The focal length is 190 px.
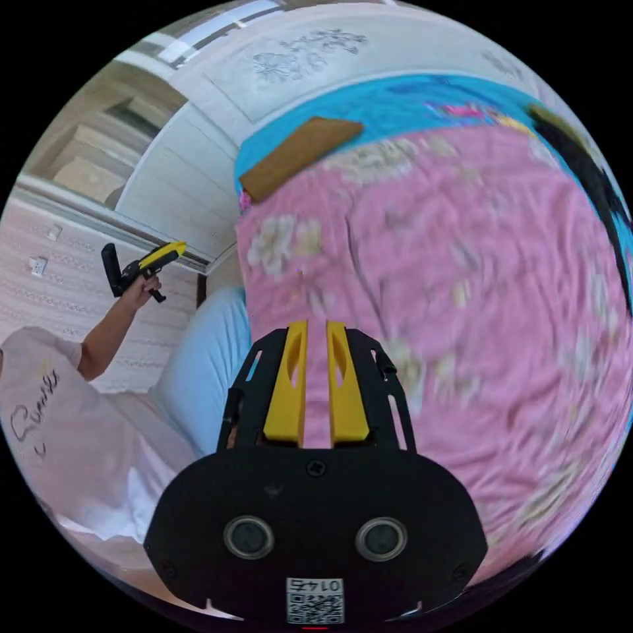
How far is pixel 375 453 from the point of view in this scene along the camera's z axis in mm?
46

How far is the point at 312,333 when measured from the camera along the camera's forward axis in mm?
330
